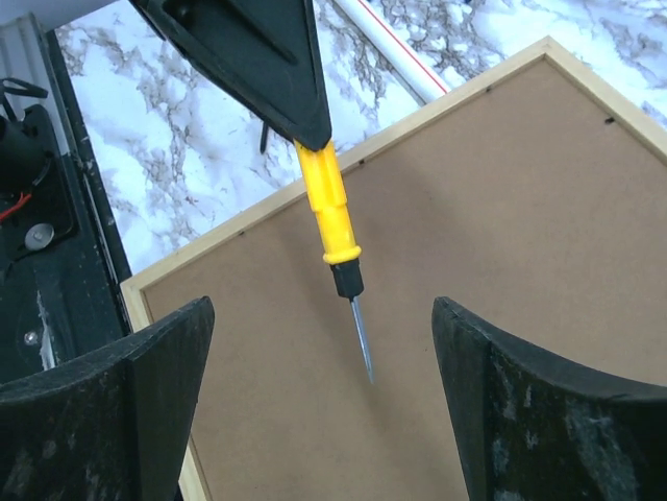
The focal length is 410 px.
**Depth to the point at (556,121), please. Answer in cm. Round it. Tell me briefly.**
Somewhere near 33 cm.

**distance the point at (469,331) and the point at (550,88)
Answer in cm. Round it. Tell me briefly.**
They're about 32 cm apart.

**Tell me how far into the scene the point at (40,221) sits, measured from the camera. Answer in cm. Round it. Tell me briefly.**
Its depth is about 40 cm.

